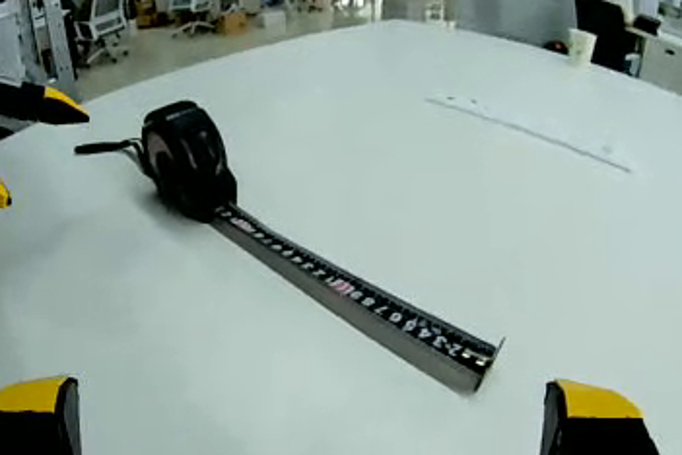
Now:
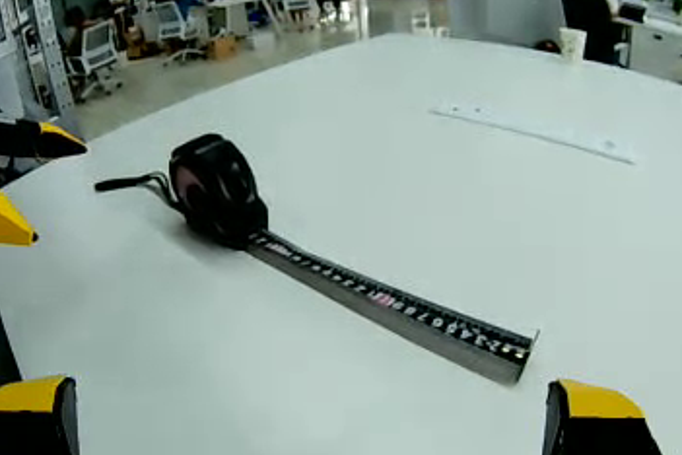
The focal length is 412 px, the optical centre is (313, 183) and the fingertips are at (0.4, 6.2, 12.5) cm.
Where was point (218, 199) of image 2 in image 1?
[185, 167]
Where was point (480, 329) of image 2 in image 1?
[441, 330]
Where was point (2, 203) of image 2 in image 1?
out of view
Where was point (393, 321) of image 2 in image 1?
[350, 312]
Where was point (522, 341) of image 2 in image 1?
[485, 348]
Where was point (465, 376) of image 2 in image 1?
[422, 379]
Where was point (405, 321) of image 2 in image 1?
[362, 313]
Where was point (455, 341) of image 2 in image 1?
[413, 340]
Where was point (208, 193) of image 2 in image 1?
[176, 161]
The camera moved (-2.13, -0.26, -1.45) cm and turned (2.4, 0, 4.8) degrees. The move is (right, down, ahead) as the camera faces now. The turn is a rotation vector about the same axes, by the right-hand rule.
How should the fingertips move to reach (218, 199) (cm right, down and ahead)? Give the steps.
In image 1: (185, 167)
Lens distortion: too large to triangulate
Depth by eye ≈ 32.6 cm
Right of the camera = (x − centre x) × depth ÷ focal length = (218 − 313) × 32.6 ÷ 412 = -7.5 cm
Down from the camera = (y − centre y) × depth ÷ focal length = (199 − 183) × 32.6 ÷ 412 = 1.3 cm
Offset = (right, down, depth) − fingertips = (-7.5, 1.3, 32.6) − (0.4, 6.2, 12.5) = (-7.9, -4.9, 20.1) cm
Between the fingers? no
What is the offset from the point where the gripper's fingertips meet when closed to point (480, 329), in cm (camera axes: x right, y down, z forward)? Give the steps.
In image 1: (441, 330)
Lens distortion: too large to triangulate
Depth by eye ≈ 22.0 cm
Right of the camera ≈ 10.0 cm
Down from the camera ≈ 8.7 cm
Offset = (right, down, depth) − fingertips = (10.0, 8.7, 22.0) − (0.4, 6.2, 12.5) = (9.6, 2.5, 9.5) cm
Between the fingers? no
